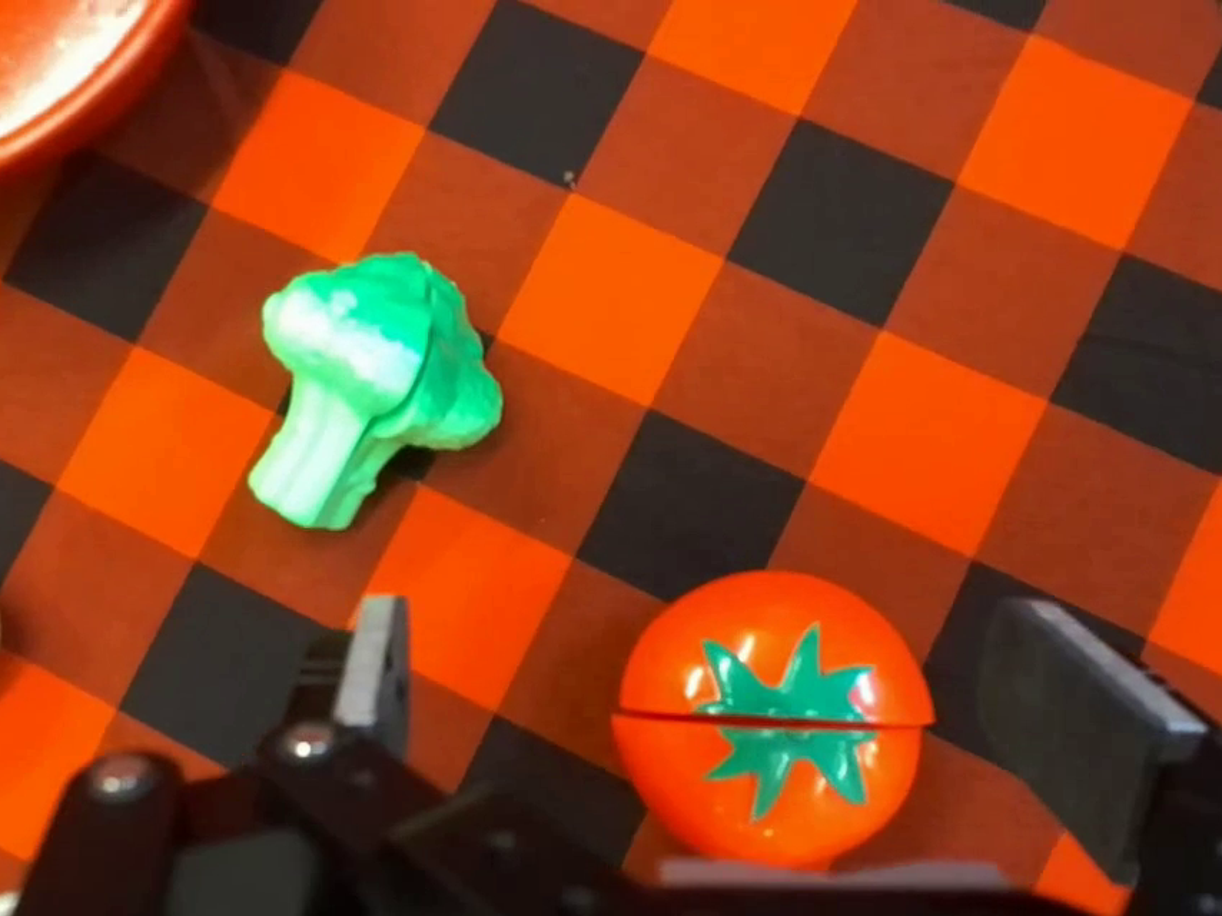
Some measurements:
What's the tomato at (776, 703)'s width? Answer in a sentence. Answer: The span of the tomato at (776, 703) from edge to edge is 59mm.
